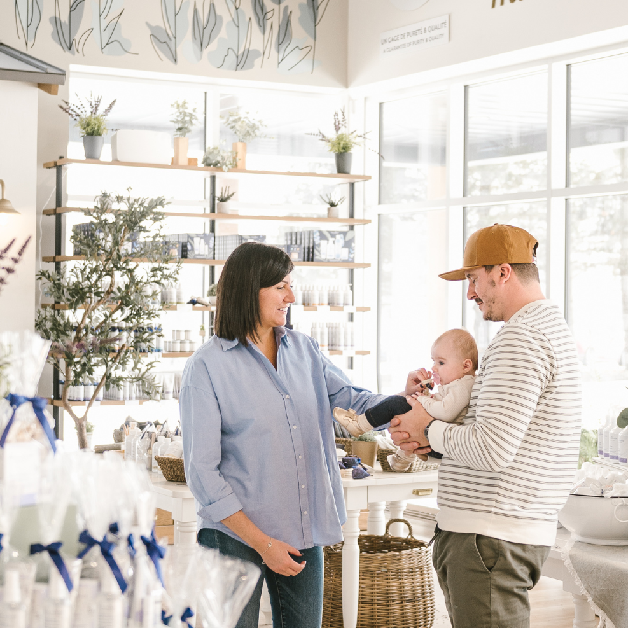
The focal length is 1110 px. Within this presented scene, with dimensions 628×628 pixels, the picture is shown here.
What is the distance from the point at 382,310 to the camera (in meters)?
8.92

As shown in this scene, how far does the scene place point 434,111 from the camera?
8249mm

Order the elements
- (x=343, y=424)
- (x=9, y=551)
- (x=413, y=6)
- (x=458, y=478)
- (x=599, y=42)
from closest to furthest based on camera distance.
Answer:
(x=9, y=551) < (x=458, y=478) < (x=343, y=424) < (x=599, y=42) < (x=413, y=6)

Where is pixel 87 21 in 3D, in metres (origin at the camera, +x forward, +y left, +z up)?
(7.84, 1.60, 2.06)

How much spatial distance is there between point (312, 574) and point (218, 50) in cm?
592

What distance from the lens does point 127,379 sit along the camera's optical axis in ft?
23.6

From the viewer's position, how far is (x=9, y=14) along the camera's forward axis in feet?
24.9

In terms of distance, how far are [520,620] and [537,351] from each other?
0.68m

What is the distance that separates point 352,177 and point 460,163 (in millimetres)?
879

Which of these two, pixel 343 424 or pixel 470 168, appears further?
pixel 470 168

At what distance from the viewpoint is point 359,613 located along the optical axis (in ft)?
16.8

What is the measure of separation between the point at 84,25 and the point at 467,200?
298 cm

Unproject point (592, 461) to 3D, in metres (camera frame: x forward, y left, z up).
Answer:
(3.86, -0.97, -0.51)

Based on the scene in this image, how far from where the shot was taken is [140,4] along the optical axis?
7.97 m

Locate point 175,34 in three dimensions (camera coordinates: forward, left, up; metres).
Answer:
(8.10, 1.01, 2.04)

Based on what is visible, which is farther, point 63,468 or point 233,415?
point 233,415

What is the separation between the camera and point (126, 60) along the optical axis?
7.96 meters

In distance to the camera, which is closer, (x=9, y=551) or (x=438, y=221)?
(x=9, y=551)

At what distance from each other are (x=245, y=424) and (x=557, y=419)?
2.63 ft

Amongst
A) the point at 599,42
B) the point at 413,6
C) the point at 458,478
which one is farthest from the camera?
the point at 413,6

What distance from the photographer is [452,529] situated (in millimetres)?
2806

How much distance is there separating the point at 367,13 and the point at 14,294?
3.40 m

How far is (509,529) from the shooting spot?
2727 millimetres
